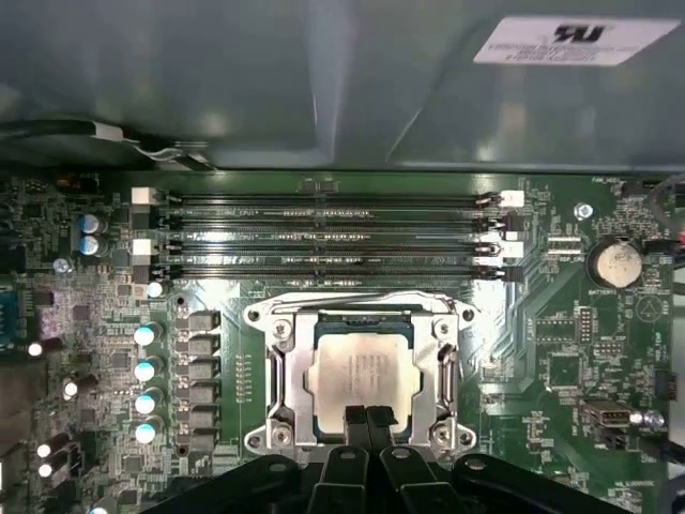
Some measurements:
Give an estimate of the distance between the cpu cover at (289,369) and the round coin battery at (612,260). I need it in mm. ~149 mm
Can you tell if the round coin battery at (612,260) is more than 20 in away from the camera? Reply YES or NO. NO
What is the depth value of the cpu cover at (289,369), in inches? ~7.1 in
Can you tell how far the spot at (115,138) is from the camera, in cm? ~14.2 cm
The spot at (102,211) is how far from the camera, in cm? ~18.2 cm
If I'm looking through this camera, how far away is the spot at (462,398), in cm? ~19.0 cm
